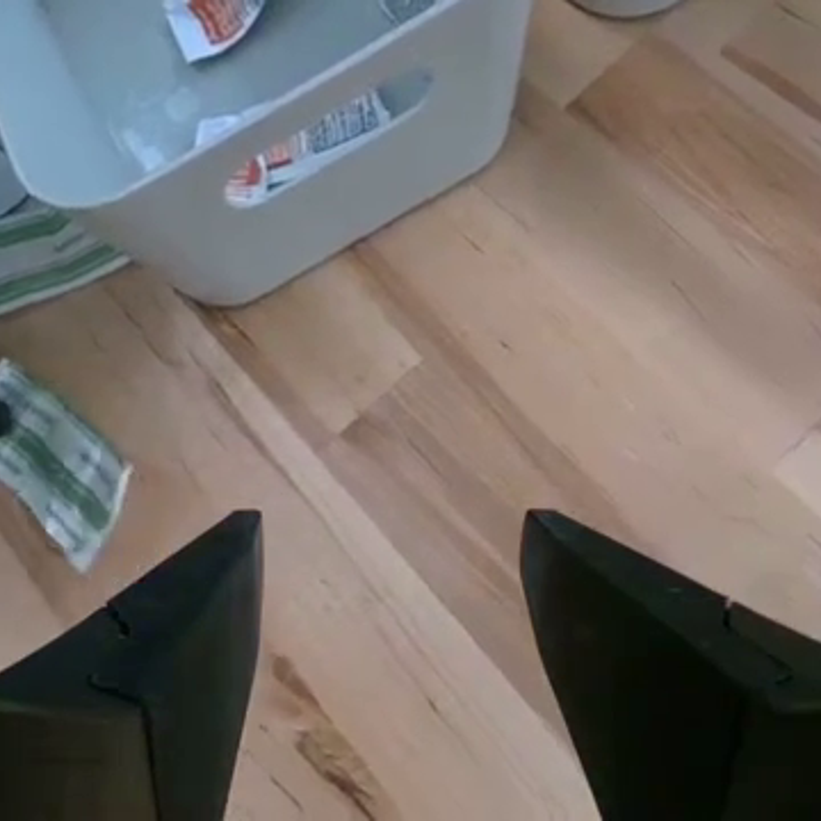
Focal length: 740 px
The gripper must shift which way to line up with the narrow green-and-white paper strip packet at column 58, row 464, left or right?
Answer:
left
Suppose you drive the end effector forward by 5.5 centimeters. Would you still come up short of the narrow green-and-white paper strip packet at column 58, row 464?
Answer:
yes
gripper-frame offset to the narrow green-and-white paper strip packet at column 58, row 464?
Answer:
left: 10.0 centimeters; down: 4.5 centimeters; forward: 12.2 centimeters
